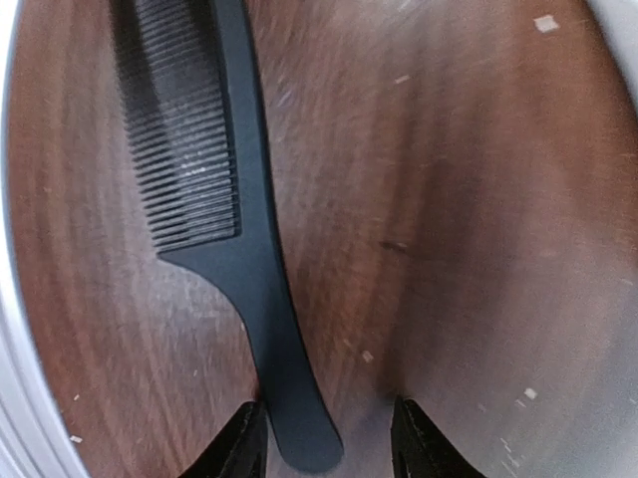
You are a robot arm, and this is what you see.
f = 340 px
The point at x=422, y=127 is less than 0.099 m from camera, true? yep
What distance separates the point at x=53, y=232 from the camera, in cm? 7.9 cm
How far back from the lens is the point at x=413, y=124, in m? 0.074 m
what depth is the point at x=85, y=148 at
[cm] 7.3 cm
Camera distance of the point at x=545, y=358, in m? 0.095 m
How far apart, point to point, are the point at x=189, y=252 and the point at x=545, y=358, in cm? 11.8 cm
